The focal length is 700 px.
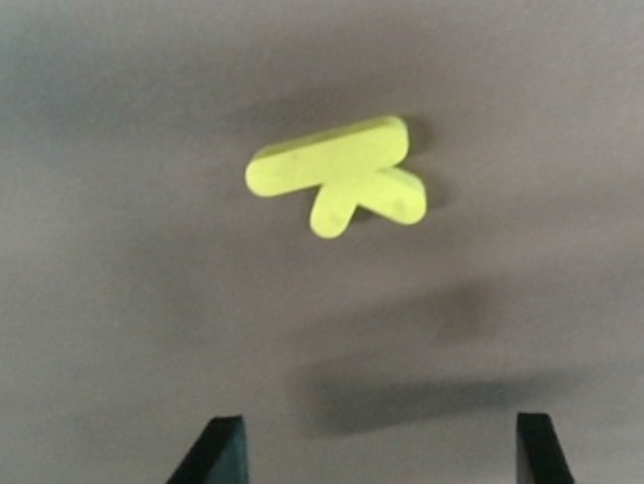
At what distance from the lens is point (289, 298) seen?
164mm

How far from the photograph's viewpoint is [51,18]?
14.2cm

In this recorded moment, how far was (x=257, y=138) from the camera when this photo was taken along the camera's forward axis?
14.8cm

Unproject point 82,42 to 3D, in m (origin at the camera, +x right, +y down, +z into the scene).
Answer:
(-0.047, -0.040, 0.144)

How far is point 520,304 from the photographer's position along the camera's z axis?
0.158 metres

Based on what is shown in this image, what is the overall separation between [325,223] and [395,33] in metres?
0.041

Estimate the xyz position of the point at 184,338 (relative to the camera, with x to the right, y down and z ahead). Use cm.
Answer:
(-3.1, 2.2, 17.2)

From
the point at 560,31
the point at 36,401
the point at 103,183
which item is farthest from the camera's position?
the point at 36,401

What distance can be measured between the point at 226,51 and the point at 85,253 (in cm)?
5.7

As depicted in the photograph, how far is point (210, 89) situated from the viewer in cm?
14.5

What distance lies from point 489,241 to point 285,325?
5.1cm

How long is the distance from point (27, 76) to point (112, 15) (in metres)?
0.022

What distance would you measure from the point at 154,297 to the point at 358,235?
0.049m

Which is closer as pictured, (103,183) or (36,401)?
(103,183)

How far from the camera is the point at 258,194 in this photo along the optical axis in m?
0.146

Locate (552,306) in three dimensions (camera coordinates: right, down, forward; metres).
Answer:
(0.053, 0.015, 0.157)

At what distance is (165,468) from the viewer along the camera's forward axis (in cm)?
18.9

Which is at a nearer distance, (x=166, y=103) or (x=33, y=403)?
(x=166, y=103)

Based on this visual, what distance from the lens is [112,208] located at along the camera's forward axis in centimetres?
15.9

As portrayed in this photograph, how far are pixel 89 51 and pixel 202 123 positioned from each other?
0.026 metres

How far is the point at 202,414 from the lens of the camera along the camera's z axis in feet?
0.592

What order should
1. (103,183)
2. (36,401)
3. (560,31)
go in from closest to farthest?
(560,31), (103,183), (36,401)
